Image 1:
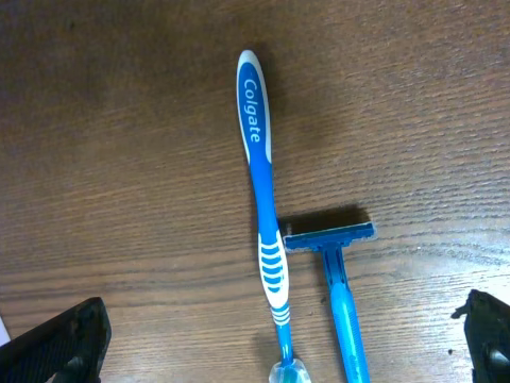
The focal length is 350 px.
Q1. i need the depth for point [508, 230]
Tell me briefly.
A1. 14.7 cm, roughly.

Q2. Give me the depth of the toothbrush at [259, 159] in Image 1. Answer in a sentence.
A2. It's roughly 15.1 cm from the lens.

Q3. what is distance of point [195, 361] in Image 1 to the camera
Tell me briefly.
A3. Estimated at 19.8 cm.

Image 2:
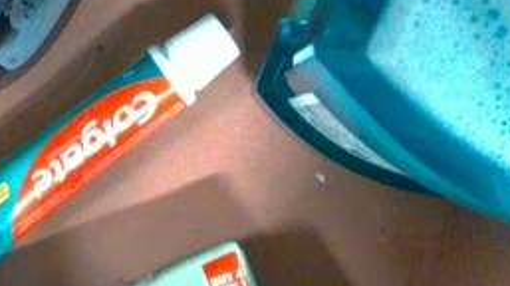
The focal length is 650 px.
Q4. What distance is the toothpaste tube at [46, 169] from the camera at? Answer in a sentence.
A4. The toothpaste tube at [46, 169] sits about 19.5 cm away.

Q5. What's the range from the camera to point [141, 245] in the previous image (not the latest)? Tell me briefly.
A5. Looks like 18.7 cm.

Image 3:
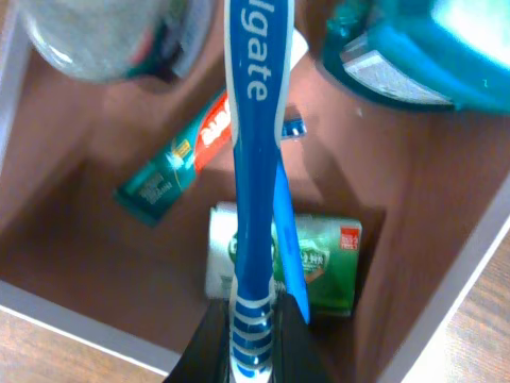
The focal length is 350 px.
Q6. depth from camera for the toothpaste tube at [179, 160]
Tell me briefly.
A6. 20.2 cm or so.

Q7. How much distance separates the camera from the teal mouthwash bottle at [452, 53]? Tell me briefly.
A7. Roughly 8.4 cm from the viewpoint.

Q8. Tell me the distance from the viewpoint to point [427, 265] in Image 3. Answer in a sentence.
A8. The depth is 16.4 cm.

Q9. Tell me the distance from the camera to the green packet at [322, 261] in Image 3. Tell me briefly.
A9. About 20.7 cm from the camera.

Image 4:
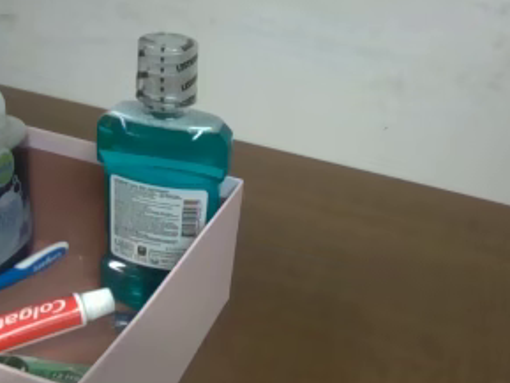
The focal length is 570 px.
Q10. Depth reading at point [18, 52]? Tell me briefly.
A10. 70.5 cm, roughly.

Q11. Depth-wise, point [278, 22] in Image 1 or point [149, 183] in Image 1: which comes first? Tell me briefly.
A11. Point [278, 22] in Image 1.

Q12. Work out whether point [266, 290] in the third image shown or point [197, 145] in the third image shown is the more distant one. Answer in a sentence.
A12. I'd go with point [197, 145] in the third image shown.

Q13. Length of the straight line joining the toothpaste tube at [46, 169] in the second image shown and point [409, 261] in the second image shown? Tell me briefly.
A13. Best guess: 12.5 cm.

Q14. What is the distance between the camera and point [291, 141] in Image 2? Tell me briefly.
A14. About 22.2 cm from the camera.

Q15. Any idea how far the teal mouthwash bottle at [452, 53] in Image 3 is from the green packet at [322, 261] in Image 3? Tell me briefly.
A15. 14.3 cm or so.

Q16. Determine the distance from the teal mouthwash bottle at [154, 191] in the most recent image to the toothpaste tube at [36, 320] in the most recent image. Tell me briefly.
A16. Around 10.4 cm, point to point.

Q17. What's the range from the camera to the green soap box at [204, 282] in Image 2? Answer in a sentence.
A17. The green soap box at [204, 282] in Image 2 sits about 19.4 cm away.

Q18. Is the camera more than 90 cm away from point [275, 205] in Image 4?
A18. no

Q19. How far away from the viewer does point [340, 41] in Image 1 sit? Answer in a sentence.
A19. It's about 14.3 cm away.

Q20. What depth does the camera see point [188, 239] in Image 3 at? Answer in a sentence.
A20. The depth is 23.0 cm.

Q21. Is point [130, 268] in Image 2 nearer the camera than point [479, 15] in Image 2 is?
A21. no

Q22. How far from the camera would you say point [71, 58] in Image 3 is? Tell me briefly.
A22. Approximately 10.9 cm.

